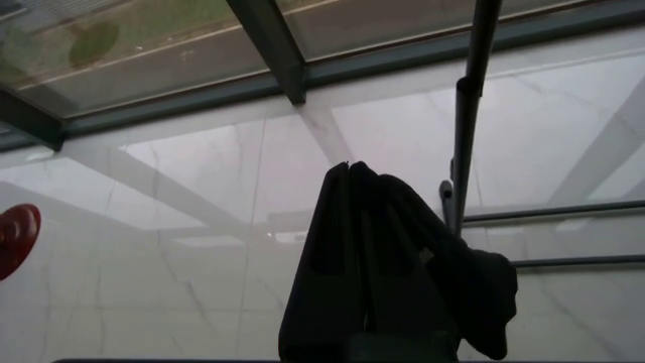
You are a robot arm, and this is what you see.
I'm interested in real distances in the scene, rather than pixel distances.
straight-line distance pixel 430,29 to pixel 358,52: 26.2 centimetres
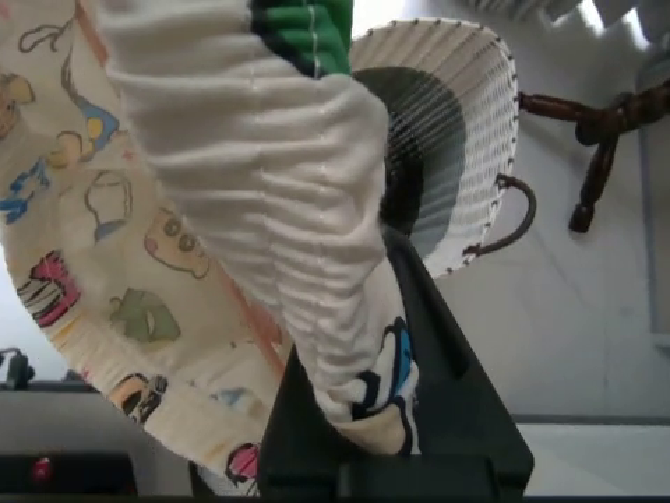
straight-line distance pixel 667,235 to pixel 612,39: 59.7 centimetres
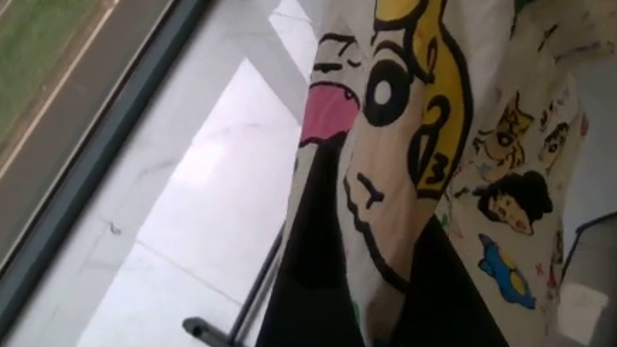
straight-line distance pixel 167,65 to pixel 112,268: 60.7 centimetres
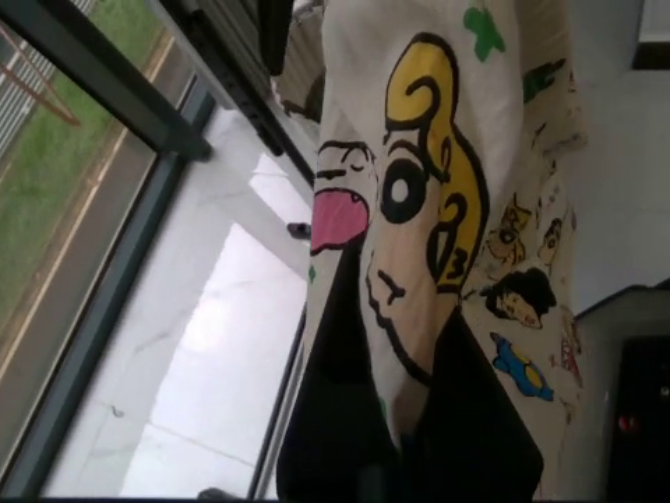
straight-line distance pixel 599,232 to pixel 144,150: 131.8 centimetres
